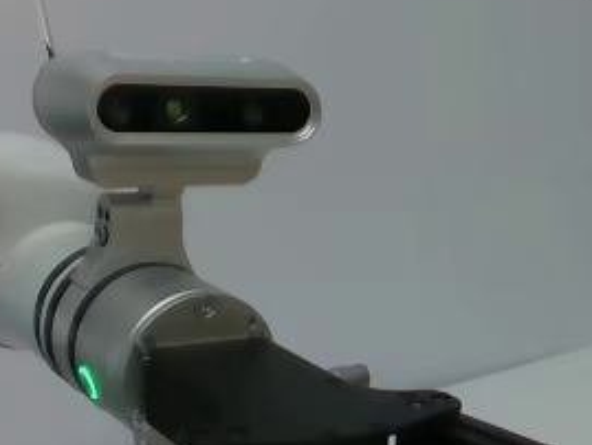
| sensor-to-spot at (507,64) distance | 38 inches. |
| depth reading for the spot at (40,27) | 35 inches. |
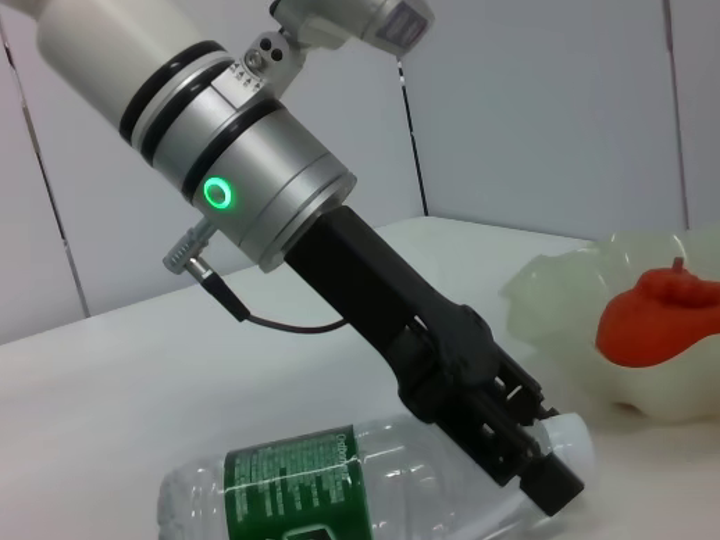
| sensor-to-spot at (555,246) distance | 31 inches. |
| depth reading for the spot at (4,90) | 31 inches. |
